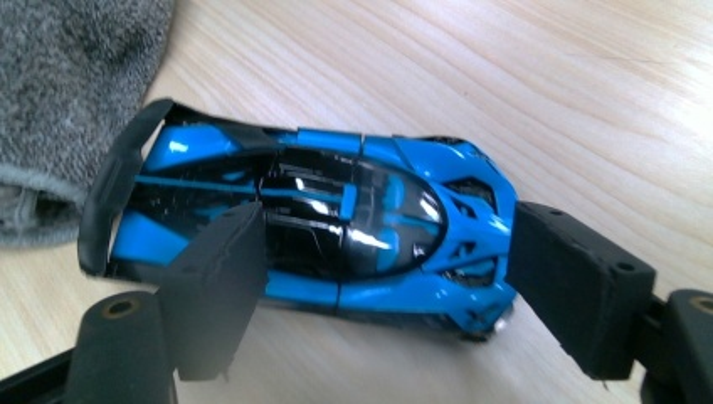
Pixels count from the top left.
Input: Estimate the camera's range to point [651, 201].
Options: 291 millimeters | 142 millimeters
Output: 142 millimeters
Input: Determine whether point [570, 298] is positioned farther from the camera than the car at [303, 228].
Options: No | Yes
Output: No
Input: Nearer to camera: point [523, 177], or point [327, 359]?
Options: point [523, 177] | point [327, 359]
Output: point [327, 359]
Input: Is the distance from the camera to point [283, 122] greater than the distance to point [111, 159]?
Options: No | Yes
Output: Yes
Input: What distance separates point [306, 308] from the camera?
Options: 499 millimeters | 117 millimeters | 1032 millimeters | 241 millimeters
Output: 117 millimeters
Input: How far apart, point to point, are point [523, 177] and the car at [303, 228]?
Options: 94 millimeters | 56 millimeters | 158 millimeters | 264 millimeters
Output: 94 millimeters
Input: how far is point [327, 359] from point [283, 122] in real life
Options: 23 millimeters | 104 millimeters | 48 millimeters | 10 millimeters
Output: 104 millimeters
